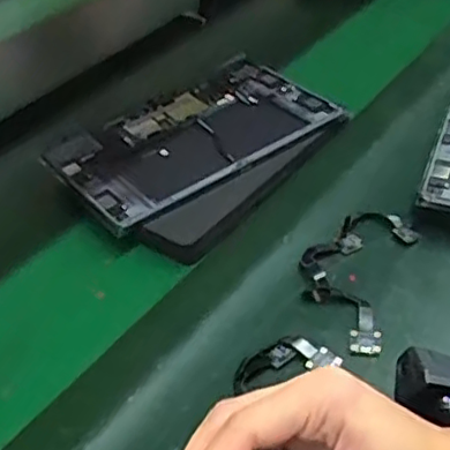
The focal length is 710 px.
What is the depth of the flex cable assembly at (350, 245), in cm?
55.3
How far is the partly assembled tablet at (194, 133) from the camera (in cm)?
69.1
